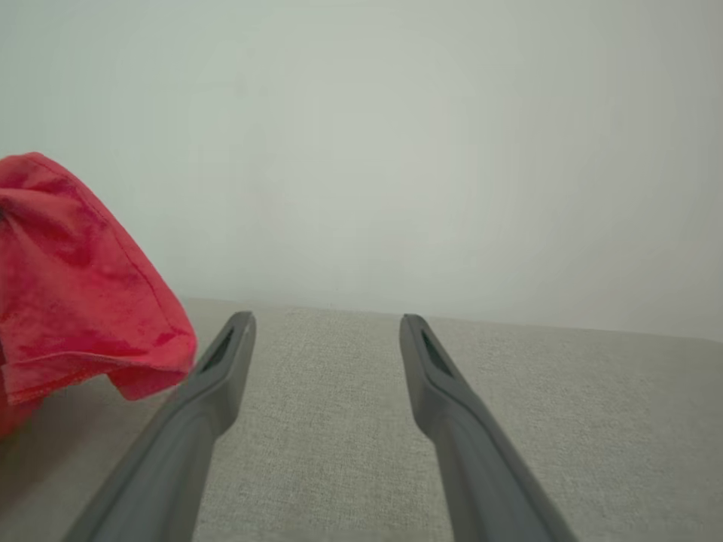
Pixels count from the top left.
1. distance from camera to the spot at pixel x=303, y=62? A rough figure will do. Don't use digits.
Fifty-four centimetres
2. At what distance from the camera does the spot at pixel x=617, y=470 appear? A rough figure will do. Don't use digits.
Twenty-four centimetres
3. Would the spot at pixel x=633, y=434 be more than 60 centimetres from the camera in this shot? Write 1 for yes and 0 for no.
0
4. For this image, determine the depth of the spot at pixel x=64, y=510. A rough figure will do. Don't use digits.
Nineteen centimetres
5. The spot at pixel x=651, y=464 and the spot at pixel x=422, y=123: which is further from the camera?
The spot at pixel x=422, y=123
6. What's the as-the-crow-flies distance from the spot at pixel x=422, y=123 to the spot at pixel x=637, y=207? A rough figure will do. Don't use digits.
Thirty-five centimetres
